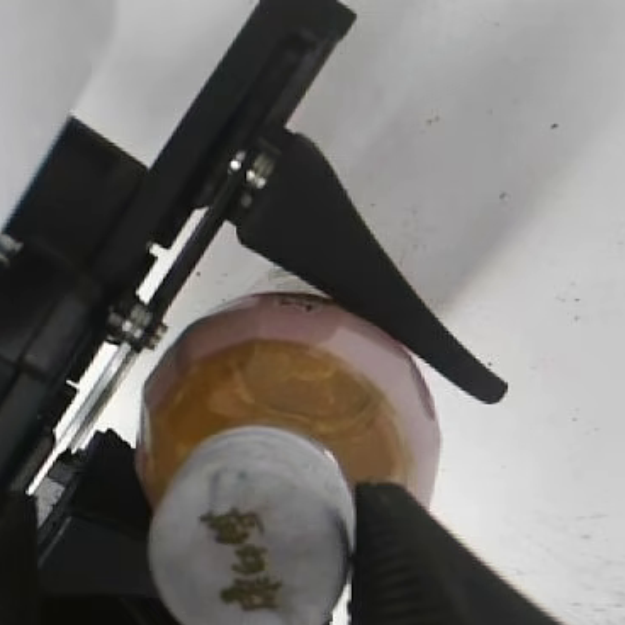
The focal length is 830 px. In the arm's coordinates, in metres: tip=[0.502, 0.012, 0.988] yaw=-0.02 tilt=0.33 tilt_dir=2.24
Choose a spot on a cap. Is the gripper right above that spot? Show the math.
Cap: at (252, 537)
Spot straight below the gripper: (197, 548)
Gap right in the image ≈ 0.008 m
Gap up in the image ≈ 0.002 m
Image right, in the arm's axes = (cos(yaw), sin(yaw)) = (cos(-0.02), sin(-0.02)) = (1.000, -0.020)
Image up, in the arm's axes = (-sin(yaw), cos(yaw)) = (0.020, 1.000)
Move = gap right × image right + gap up × image up = 0.008 × (1.000, -0.020) + 0.002 × (0.020, 1.000) = (0.008, 0.002) m
New position = tip + move = (0.502, 0.012) + (0.008, 0.002) = (0.510, 0.014) m
Length of the move = √(0.008² + 0.002²) = 0.008 m
Lined up (within 0.02 m)? 0.008 < 0.02, so yes
